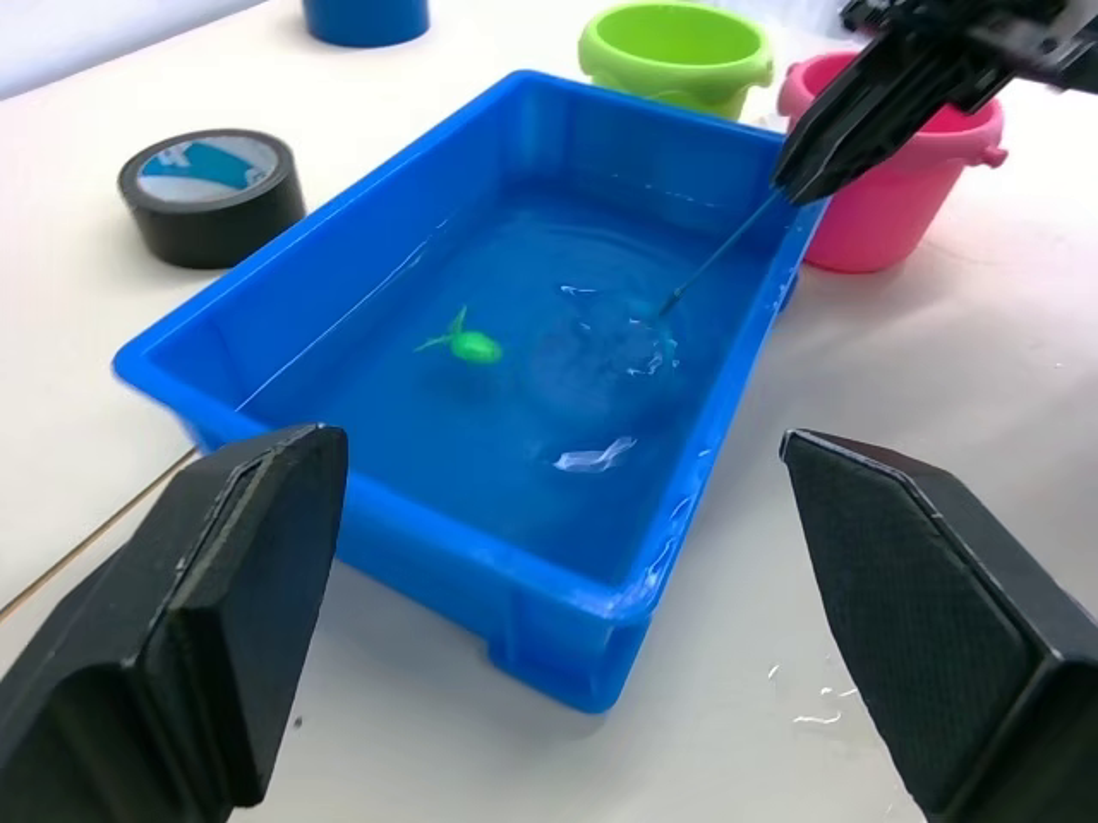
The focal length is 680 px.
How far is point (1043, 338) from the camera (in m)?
0.36
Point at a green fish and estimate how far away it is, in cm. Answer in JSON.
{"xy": [474, 347], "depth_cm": 30.3}
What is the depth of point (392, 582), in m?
0.23
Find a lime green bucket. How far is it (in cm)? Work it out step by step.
Pixel: (630, 59)
Edge pixels: (585, 28), (771, 76)
Size in the image = √((771 − 585)² + (76 − 28)²) = 192 px
Physical size ≈ 10.8 cm
Depth = focal length × physical size ÷ size in the image = 680 × 10.8 ÷ 192 = 38.3 cm
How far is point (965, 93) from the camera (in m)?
0.23
